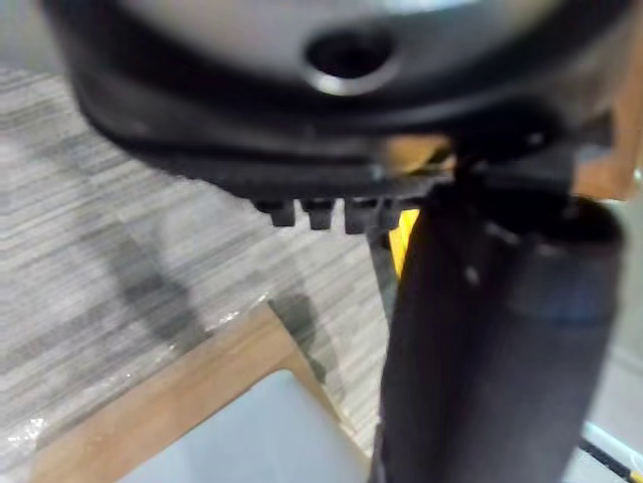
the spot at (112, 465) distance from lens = 21 inches
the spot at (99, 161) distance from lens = 22 inches
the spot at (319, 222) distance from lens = 5 inches
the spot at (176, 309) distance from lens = 29 inches
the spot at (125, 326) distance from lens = 27 inches
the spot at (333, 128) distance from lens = 2 inches
